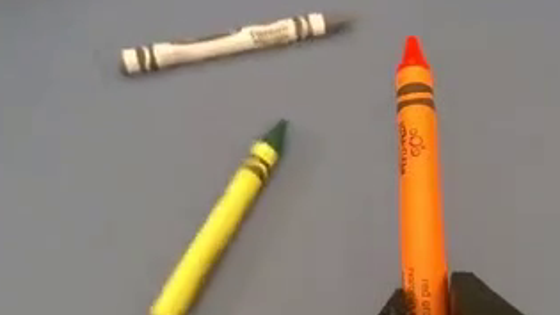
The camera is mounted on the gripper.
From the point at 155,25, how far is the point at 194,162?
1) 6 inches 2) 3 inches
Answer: 2
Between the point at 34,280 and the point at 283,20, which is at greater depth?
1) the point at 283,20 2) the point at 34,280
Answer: 1
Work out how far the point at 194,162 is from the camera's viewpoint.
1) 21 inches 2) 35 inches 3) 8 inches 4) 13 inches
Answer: 3
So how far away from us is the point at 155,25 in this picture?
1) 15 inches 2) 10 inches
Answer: 2
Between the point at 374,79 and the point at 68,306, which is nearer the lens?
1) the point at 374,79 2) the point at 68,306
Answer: 2
